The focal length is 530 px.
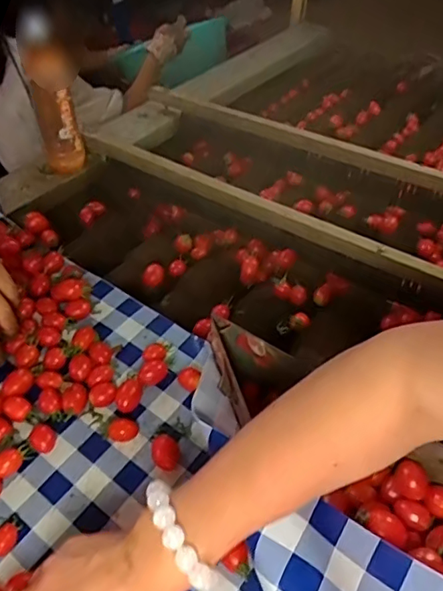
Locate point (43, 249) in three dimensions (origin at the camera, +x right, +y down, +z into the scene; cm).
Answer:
(-24.4, -6.3, 73.3)

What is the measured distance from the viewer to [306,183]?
35.91 inches

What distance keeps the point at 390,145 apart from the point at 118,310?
698 mm

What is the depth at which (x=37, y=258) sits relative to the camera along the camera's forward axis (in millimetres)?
680

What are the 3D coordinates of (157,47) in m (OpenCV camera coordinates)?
(-0.180, -0.701, 1.498)

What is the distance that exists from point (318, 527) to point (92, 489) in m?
0.220

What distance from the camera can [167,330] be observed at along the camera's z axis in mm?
626

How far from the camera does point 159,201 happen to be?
859mm

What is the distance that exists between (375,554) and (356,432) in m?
0.106

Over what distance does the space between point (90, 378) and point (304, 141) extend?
0.535m

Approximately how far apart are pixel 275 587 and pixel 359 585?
59 mm

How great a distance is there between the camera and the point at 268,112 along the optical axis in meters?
1.229

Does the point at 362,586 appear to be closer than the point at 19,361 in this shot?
Yes

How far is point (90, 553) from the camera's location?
0.364m

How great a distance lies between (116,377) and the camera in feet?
1.890

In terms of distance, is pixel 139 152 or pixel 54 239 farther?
pixel 139 152

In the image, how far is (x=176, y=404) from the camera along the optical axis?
545mm

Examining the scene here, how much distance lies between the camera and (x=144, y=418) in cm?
54.2

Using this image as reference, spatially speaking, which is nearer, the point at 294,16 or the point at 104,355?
the point at 104,355

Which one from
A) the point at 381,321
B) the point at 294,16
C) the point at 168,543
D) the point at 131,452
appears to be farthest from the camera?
the point at 294,16

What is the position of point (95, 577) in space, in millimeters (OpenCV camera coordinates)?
(-82, 185, 351)

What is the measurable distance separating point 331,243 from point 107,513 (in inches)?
15.96

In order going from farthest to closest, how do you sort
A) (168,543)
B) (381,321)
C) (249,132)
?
(249,132) → (381,321) → (168,543)
